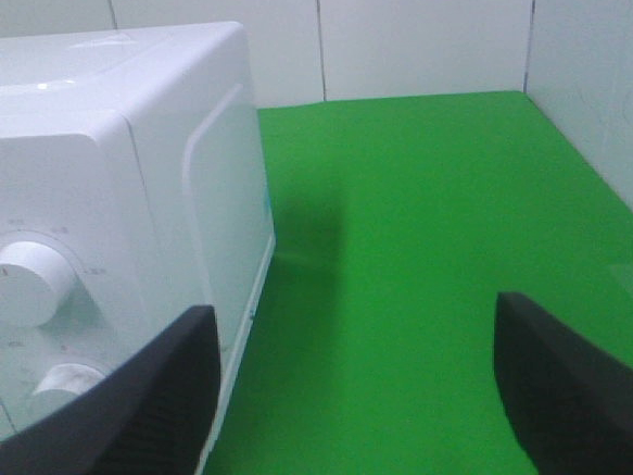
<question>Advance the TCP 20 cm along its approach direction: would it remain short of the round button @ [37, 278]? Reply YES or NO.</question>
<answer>NO</answer>
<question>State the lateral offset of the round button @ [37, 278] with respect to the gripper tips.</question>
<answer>left by 5.2 in</answer>
